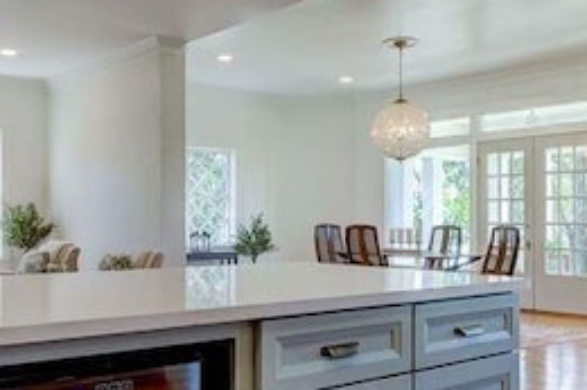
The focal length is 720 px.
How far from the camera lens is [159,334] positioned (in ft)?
4.40

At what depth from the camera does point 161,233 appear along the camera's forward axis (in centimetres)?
602

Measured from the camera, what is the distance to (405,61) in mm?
7657

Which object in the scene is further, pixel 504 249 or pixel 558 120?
pixel 558 120

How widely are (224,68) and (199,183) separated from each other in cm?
179

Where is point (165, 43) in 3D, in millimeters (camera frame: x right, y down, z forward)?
(-1069, -1255, 5936)

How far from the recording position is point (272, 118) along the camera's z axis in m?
9.76

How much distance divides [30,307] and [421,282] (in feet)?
3.34

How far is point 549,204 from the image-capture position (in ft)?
26.3

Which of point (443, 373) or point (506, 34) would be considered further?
point (506, 34)

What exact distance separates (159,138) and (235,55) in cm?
164

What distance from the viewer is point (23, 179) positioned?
768 cm

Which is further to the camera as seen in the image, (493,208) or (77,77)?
(493,208)

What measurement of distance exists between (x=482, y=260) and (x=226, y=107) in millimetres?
3793

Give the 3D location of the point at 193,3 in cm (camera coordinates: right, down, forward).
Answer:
(-71, -133, 498)

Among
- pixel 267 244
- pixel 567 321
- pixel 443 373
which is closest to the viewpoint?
pixel 443 373

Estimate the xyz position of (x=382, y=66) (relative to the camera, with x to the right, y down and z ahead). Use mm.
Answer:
(939, -1386, 7903)

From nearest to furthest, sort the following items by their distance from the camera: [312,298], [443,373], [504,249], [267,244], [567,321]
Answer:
[312,298]
[443,373]
[504,249]
[567,321]
[267,244]

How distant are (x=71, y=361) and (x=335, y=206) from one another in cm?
876

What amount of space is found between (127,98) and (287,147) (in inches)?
150

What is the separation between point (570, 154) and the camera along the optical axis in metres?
7.80

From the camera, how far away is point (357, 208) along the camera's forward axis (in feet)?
32.1

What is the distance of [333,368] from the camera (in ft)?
5.24
